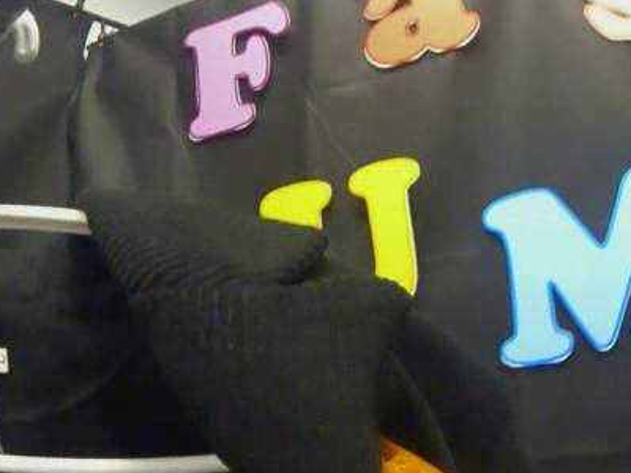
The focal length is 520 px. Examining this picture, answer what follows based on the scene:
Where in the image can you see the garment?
(275, 353)

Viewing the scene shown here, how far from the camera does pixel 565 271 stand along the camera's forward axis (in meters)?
0.62

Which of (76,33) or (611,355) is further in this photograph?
(76,33)

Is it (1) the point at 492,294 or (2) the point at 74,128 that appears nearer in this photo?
(1) the point at 492,294

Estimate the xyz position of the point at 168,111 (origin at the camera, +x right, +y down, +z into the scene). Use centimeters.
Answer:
(-32.4, -30.4, 103.7)

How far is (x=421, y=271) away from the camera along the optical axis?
724 mm

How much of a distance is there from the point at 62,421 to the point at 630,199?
70.1 cm

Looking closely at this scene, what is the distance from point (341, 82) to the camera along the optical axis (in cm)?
88.4

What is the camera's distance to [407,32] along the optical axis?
0.85 metres

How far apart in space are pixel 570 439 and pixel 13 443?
642 mm

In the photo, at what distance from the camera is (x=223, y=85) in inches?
39.03

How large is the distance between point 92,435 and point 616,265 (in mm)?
649

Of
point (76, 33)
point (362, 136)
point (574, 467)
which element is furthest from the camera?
point (76, 33)

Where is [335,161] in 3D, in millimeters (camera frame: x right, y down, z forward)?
(32, -143, 845)

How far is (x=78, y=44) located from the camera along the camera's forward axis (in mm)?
1143

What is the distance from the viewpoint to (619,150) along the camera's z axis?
2.049ft

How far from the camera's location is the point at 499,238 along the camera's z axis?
683mm

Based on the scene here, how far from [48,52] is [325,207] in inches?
33.86
